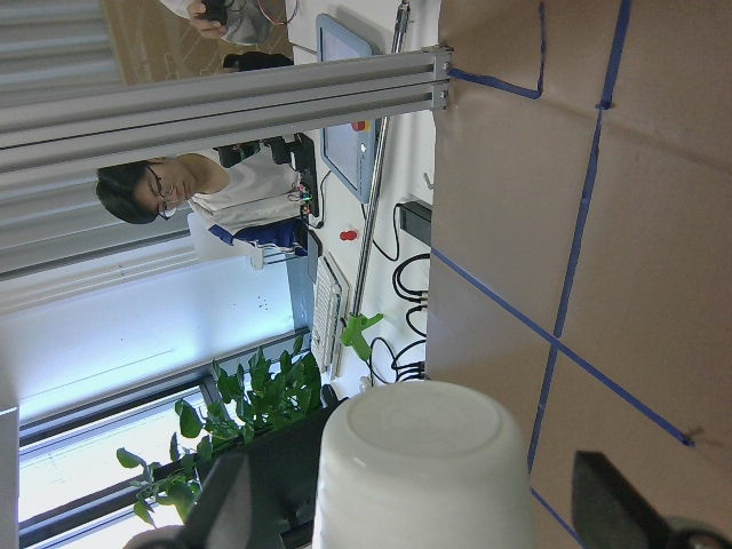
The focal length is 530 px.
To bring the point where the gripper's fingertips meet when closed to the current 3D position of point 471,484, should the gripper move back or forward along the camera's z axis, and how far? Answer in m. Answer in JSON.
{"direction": "back", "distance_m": 0.021}

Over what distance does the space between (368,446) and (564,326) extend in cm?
45.6

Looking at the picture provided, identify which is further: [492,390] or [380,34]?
[380,34]

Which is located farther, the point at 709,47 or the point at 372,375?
the point at 372,375

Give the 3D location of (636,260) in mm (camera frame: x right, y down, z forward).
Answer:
(231, -12, 458)

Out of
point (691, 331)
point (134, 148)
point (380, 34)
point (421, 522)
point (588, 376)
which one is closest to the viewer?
point (421, 522)

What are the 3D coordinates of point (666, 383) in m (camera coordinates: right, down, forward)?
(0.261, 0.096, 0.465)

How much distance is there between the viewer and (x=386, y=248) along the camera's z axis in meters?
1.035

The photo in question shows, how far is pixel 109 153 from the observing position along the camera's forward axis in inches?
18.34

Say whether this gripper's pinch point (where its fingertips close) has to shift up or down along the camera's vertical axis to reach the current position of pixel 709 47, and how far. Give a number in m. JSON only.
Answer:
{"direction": "up", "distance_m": 0.212}

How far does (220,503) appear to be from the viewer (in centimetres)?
11.9

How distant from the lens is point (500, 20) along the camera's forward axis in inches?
20.36

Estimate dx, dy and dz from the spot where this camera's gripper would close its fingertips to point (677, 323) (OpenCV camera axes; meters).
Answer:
(0.244, -0.017, 0.279)

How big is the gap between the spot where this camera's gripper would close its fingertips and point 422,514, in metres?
0.028

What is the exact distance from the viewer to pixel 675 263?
1.396 feet

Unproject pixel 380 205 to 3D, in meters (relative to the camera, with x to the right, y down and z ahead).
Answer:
(0.023, -0.132, 1.013)

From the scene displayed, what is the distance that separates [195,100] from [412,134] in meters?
0.433

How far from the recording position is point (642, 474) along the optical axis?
1.703 feet

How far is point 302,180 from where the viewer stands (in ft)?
4.323

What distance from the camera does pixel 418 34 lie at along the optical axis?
76.1cm

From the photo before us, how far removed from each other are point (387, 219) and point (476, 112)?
42.4 cm

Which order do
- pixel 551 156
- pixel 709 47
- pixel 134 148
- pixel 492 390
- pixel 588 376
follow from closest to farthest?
pixel 709 47 < pixel 134 148 < pixel 551 156 < pixel 588 376 < pixel 492 390

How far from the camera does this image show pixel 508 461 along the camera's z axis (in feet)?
0.480

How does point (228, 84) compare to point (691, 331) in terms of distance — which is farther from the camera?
point (228, 84)

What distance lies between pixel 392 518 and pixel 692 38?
0.391 m

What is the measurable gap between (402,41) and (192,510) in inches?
29.96

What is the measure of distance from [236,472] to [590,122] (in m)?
0.436
